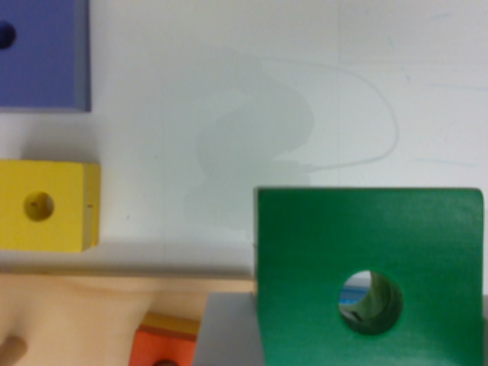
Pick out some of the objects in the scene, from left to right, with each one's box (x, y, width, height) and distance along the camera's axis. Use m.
yellow wooden block: [0, 160, 101, 92], 0.276 m
blue wooden block: [0, 0, 90, 111], 0.258 m
wooden board: [0, 274, 253, 92], 0.278 m
red wooden block: [130, 329, 67, 37], 0.245 m
yellow wooden block: [140, 313, 60, 24], 0.264 m

